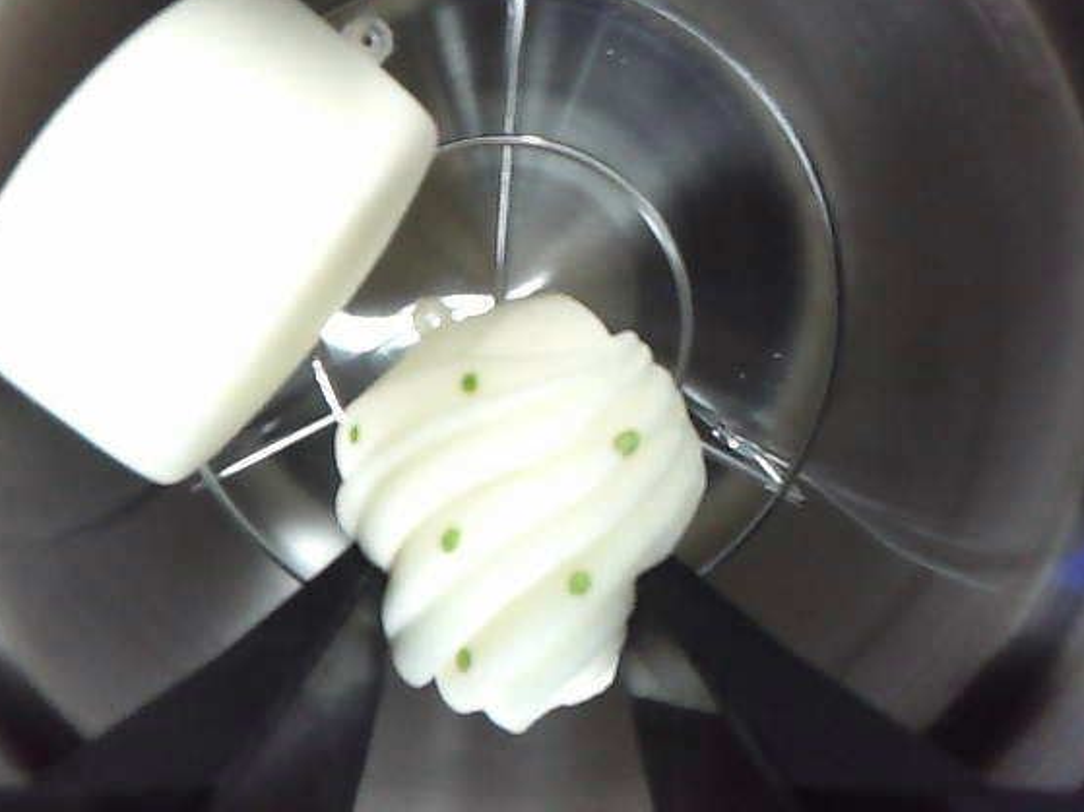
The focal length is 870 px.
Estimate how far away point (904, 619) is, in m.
0.136
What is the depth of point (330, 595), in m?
0.099
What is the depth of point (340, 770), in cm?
9.8
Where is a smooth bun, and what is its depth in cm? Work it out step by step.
Pixel: (192, 221)
Edge pixels: (47, 410), (335, 30)
Apparent size = √((335 − 47)² + (410 − 30)²) = 477 px
Real size ≈ 5.7 cm
Distance from the camera = focal length × real size ÷ apparent size = 870 × 5.7 ÷ 477 = 10.4 cm
